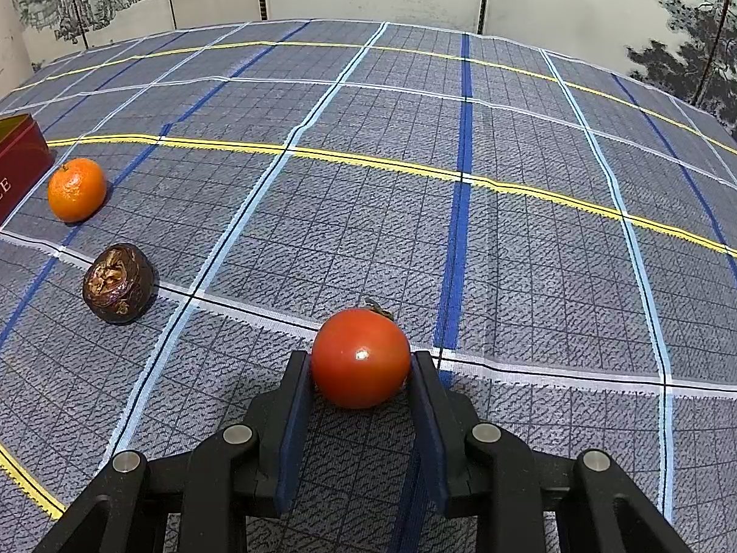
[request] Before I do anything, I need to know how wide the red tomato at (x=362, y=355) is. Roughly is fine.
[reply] 3 cm
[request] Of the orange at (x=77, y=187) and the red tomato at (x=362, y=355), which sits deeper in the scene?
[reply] The orange
